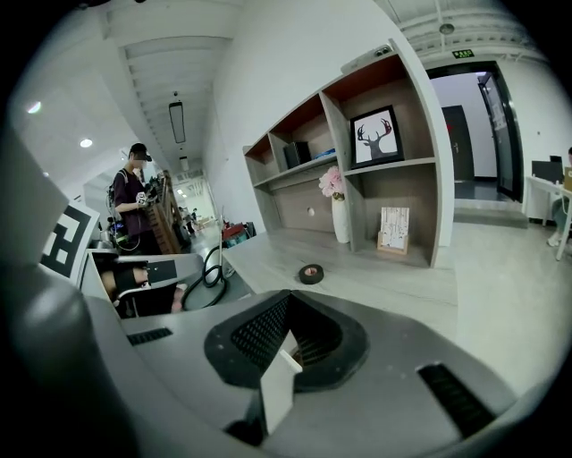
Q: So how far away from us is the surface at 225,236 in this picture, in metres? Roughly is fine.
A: 1.50 m
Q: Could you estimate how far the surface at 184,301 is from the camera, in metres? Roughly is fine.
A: 0.99 m
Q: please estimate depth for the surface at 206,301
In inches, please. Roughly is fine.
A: 38 in
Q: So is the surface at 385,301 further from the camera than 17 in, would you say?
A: no
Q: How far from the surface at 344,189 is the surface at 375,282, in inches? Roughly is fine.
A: 11 in
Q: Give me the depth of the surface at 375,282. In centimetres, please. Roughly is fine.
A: 29 cm
